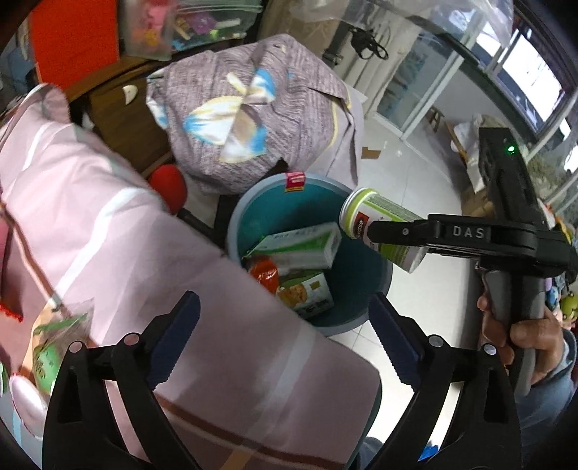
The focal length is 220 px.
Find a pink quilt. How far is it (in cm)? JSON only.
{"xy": [145, 253], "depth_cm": 14.7}
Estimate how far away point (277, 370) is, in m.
0.141
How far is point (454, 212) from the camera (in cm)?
118.8
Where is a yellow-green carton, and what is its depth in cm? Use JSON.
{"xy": [307, 293], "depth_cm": 34.1}
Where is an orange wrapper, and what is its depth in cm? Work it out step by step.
Location: (266, 273)
Endpoints: (255, 262), (279, 283)
Size in pixels = √((279 - 255)² + (283 - 262)²) = 32 px
Physical size ≈ 5.0 cm
Distance from the camera = focal length × physical size / size in pixels = 220 × 5.0 / 32 = 34.4 cm
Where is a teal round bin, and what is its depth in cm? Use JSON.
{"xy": [253, 203], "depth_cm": 30.3}
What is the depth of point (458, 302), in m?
0.852
